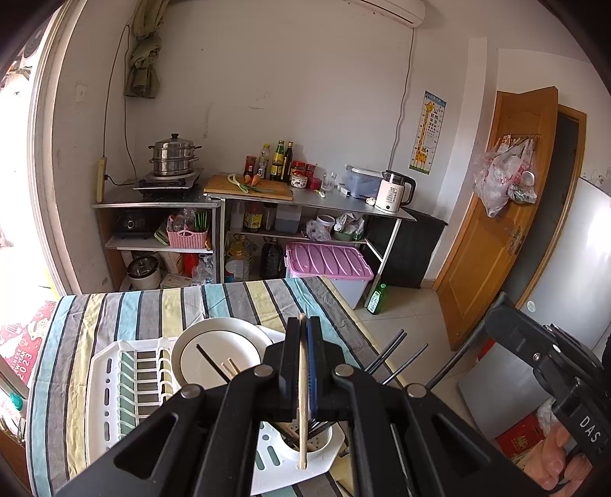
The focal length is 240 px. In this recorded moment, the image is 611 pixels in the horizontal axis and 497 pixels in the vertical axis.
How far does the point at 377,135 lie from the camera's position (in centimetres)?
142.2

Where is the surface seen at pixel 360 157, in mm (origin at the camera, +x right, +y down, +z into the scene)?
(409, -735, 1488)

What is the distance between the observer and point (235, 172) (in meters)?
1.388

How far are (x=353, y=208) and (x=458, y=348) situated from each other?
128.1 cm

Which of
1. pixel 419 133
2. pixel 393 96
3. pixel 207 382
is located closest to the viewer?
pixel 207 382

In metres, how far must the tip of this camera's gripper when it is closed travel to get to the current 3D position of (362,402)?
0.071

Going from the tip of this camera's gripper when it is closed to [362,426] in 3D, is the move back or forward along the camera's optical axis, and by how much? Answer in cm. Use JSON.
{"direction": "back", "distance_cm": 7.8}

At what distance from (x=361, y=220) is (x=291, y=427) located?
149.1cm

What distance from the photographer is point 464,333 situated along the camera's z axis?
1301mm

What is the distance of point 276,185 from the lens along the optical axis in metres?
1.250

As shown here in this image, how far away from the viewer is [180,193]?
3.358 feet

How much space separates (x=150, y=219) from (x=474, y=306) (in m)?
2.112

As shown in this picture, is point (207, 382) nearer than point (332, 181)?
Yes

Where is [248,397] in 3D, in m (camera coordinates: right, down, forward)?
(-0.017, 0.043, 0.065)

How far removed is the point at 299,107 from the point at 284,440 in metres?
1.569

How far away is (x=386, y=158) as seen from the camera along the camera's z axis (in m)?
1.522

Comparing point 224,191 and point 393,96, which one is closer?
point 224,191

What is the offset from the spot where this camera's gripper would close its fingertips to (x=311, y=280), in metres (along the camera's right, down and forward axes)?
(0.025, 0.012, 0.494)

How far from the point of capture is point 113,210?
100.9 cm

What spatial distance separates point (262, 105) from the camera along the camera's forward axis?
120.1 cm

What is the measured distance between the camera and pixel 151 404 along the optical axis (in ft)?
0.841

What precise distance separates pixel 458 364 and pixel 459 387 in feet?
0.807

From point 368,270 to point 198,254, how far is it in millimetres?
1087

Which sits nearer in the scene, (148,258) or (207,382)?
(207,382)

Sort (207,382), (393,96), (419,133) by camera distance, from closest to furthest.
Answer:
(207,382), (393,96), (419,133)

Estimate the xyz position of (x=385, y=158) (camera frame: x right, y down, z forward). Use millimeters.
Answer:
(611, -763, 1524)

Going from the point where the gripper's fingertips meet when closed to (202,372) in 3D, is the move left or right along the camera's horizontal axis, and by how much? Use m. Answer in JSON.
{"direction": "left", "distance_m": 0.139}
